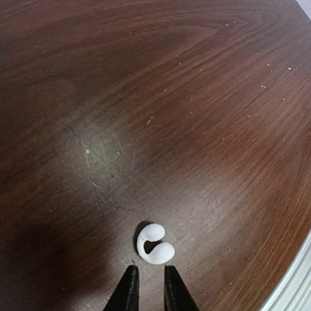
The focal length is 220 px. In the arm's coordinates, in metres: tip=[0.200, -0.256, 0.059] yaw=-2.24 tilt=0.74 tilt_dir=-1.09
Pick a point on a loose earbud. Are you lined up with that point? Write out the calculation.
Loose earbud: at (155, 243)
Going straight down, the gripper lands at: (126, 256)
Error right in the image ≈ 0.020 m
Error up in the image ≈ 0.009 m
Image right, in the arm's axes = (cos(yaw), sin(yaw)) = (cos(-2.24), sin(-2.24)) = (-0.620, -0.784)
Image up, in the arm's axes = (-sin(yaw), cos(yaw)) = (0.784, -0.620)
Move = error right * image right + error up * image up = 0.020 * (-0.620, -0.784) + 0.009 * (0.784, -0.620) = (-0.005, -0.021) m
Goal = tip + move = (0.200, -0.256) + (-0.005, -0.021) = (0.195, -0.277) m
Length of the move = sqrt((-0.005)^2 + (-0.021)^2) = 0.022 m
Lined up (within 0.02 m)? 0.022 >= 0.02, so no
